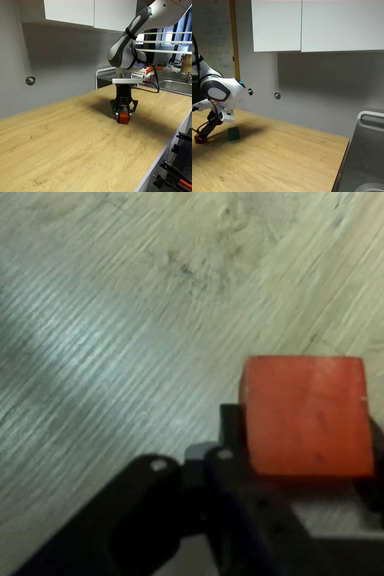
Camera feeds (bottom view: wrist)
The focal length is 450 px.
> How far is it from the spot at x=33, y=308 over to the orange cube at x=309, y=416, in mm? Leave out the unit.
143
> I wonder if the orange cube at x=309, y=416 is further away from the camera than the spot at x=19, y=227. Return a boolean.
False
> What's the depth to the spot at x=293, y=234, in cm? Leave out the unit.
21.9
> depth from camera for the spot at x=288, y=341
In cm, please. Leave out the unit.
20.3
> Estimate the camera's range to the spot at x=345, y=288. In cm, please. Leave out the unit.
20.9
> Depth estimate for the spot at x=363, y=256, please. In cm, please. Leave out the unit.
21.3
